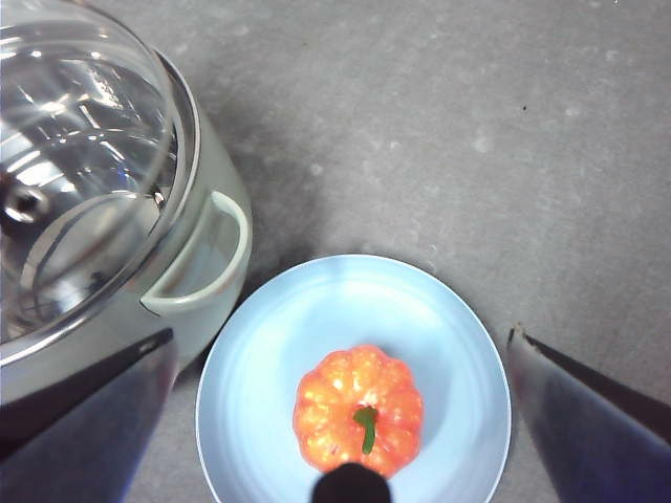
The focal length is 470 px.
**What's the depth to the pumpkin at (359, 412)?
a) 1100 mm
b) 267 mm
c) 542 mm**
b

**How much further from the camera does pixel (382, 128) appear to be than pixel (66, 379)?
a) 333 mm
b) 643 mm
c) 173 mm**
a

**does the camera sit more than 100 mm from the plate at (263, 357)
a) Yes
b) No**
a

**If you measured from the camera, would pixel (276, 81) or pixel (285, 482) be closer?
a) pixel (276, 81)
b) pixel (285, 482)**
b

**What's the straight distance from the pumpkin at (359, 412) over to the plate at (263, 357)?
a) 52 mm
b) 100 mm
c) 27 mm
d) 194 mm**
b

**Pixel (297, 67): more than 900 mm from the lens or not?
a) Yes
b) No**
b

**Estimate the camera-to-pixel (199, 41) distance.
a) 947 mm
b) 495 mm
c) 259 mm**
b

